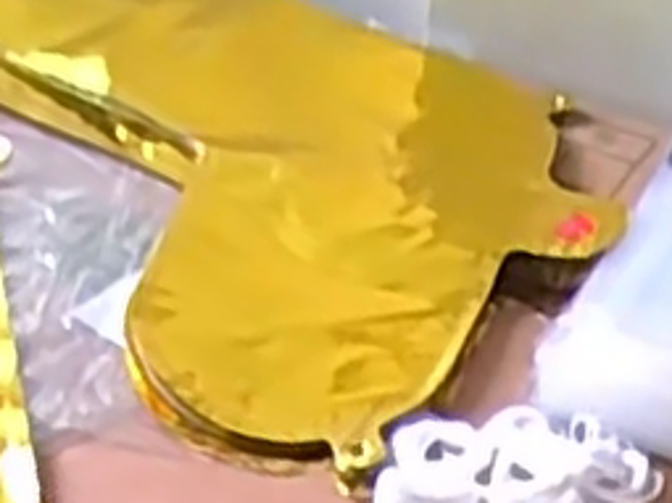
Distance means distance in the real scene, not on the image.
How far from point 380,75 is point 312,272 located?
0.19 metres

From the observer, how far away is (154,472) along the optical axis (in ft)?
1.75

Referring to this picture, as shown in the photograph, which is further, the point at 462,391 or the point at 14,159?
the point at 14,159

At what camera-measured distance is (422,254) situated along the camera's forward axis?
631mm

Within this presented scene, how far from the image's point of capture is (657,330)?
1.827 ft

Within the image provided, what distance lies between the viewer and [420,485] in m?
0.52

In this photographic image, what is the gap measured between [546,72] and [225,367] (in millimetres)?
275

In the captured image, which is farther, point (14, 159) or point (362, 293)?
point (14, 159)

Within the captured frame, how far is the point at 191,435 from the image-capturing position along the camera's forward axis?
0.55 meters

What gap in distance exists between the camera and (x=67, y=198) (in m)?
0.65

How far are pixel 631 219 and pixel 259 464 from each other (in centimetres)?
18.3

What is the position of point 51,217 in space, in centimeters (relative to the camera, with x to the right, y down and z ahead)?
(-10.9, -1.3, 64.2)

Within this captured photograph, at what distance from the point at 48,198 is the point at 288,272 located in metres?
0.11

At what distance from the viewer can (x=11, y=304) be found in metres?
0.59

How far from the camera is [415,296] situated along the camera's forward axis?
0.61m

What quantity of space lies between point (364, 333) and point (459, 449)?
0.233ft

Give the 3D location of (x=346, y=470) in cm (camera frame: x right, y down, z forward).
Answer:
(0.3, 7.1, 53.7)

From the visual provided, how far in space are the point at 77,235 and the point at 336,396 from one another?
13.2cm

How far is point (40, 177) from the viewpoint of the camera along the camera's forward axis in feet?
2.18

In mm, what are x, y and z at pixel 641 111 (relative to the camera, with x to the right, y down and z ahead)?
(140, -64, 775)
